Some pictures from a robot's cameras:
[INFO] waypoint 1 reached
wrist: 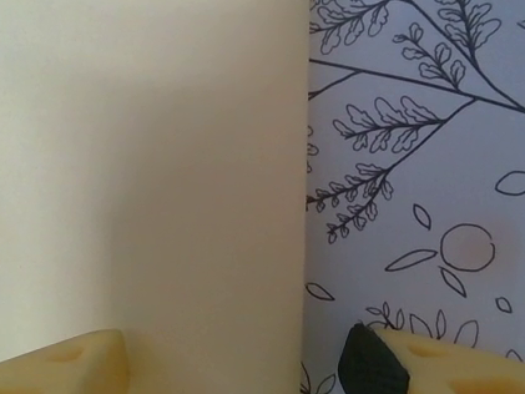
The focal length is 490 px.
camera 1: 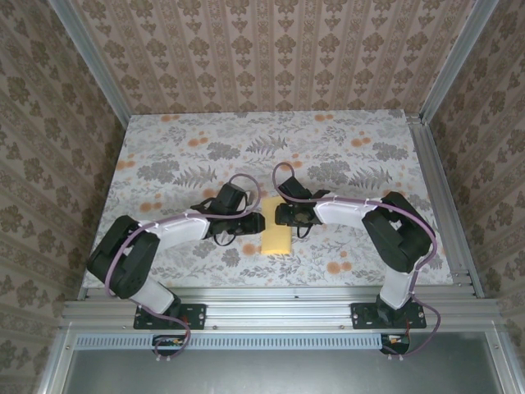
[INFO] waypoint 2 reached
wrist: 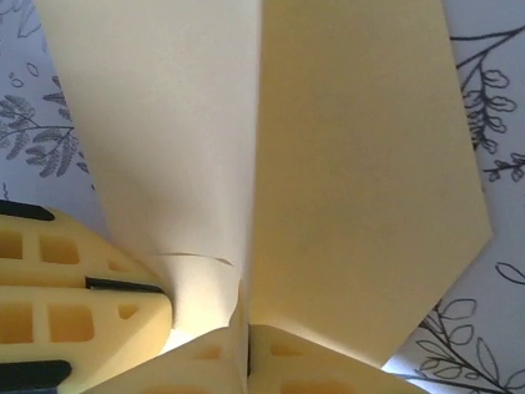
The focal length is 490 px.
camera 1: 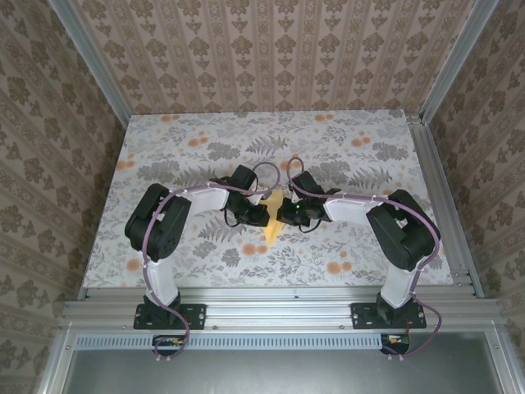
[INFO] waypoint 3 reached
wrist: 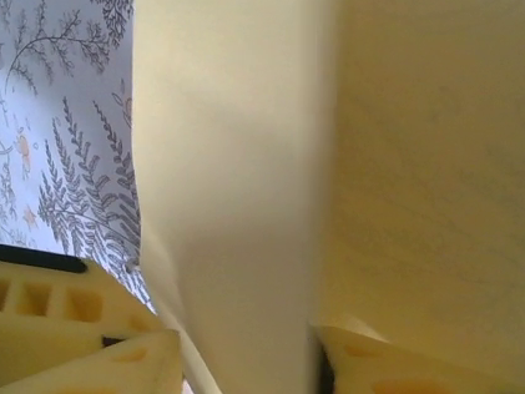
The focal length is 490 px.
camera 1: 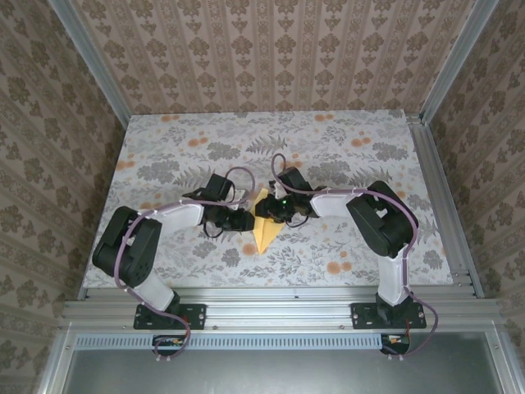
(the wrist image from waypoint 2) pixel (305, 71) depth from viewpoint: 0.087 metres
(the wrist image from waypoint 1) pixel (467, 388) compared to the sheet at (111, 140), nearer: pixel (467, 388)
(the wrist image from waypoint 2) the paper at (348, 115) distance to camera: 0.085 metres
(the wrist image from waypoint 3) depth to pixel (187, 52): 0.098 metres
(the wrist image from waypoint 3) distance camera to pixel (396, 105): 0.086 metres
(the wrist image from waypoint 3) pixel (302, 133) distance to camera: 0.091 metres
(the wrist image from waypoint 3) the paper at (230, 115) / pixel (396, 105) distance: 0.031 metres
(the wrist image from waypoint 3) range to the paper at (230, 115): 0.094 metres
